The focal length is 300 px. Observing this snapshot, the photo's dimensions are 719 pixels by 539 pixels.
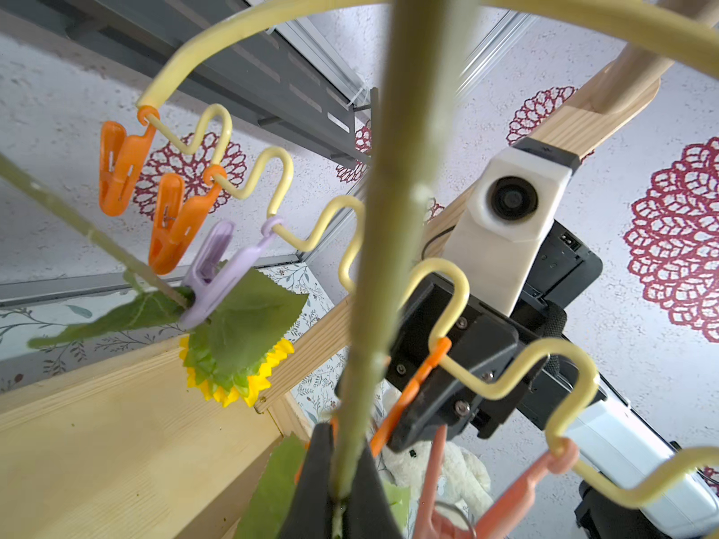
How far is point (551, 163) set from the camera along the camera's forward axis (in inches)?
5.54

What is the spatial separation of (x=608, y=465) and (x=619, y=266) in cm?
51.5

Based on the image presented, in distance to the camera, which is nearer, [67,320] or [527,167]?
[527,167]

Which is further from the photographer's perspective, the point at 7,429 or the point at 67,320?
the point at 67,320

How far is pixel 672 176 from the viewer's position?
1.921 ft

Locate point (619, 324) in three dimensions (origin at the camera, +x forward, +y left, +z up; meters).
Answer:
(0.642, -0.528, -0.104)

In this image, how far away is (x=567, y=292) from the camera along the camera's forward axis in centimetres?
21.3

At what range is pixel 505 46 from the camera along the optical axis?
2.139ft

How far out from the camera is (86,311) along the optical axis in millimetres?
378

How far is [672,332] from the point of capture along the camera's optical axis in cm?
61.1

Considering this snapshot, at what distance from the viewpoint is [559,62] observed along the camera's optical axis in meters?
0.63

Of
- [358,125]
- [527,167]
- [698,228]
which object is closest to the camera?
[527,167]

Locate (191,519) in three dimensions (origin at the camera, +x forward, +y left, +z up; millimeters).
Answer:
(331, 188, -262)

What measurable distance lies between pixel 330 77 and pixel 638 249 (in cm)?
65.5

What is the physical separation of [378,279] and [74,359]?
455 mm

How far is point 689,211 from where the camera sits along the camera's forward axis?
22.94 inches

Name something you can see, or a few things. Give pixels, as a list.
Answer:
- lilac clip [214, 279]

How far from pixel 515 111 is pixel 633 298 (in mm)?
433
